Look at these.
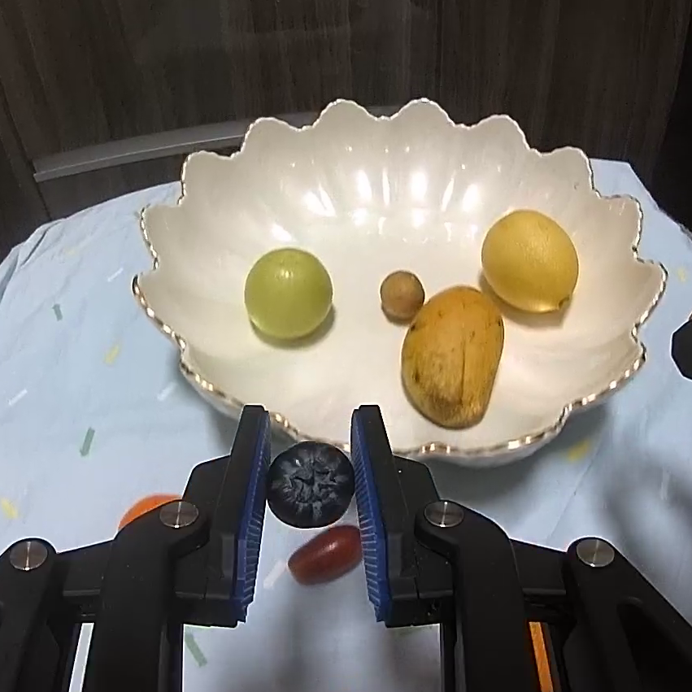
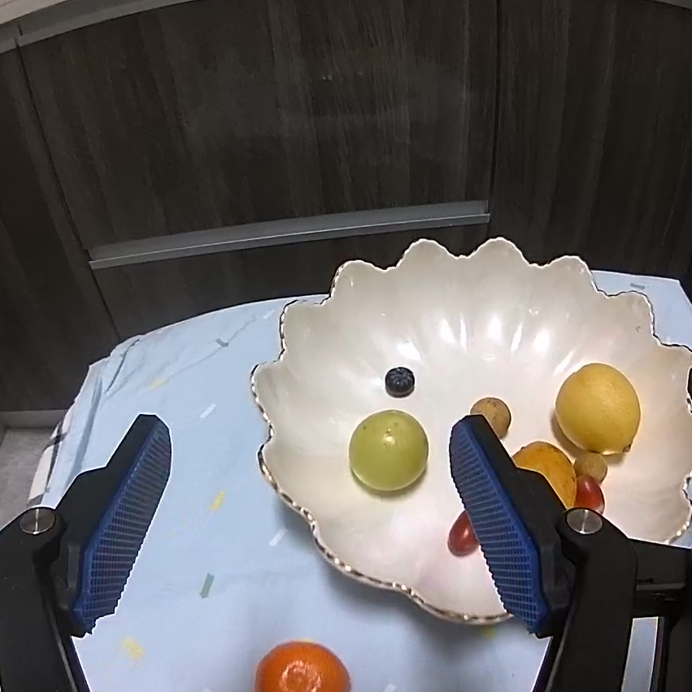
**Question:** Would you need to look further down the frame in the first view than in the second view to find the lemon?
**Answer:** No

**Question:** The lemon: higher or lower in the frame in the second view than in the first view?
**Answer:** Lower

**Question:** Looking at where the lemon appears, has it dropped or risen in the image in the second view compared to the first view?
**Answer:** Dropped

